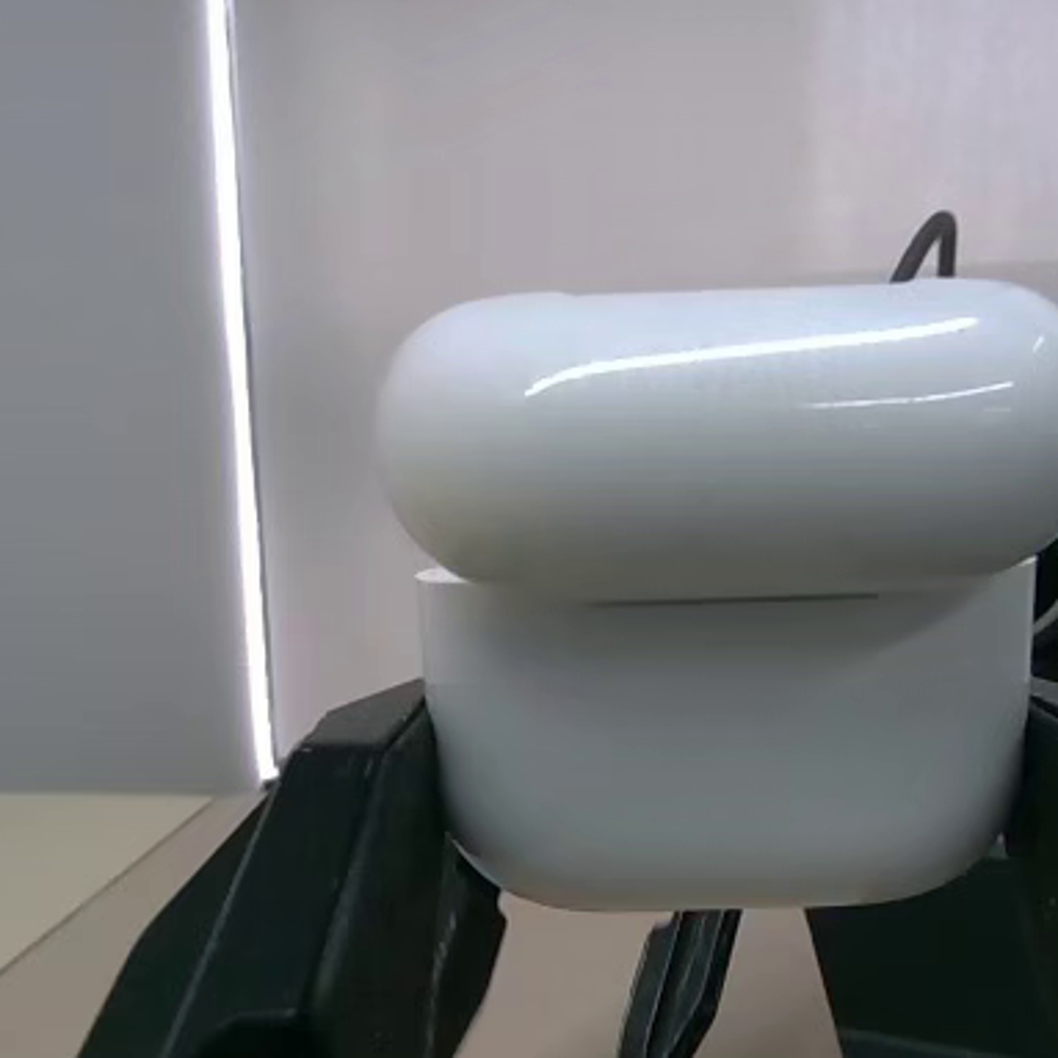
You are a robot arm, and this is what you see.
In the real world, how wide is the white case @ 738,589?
0.048 m.
